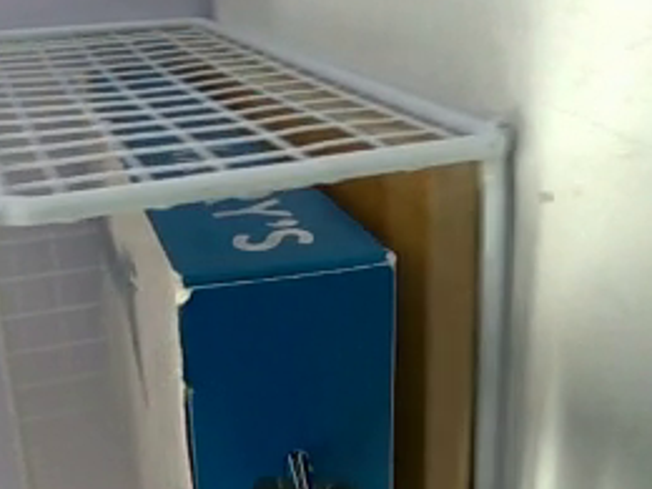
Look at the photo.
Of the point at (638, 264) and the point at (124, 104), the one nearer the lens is the point at (638, 264).
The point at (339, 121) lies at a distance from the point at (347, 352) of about 54 millimeters.
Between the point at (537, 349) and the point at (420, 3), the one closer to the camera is the point at (537, 349).
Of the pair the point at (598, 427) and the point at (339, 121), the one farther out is the point at (339, 121).
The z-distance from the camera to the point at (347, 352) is 144 millimeters.
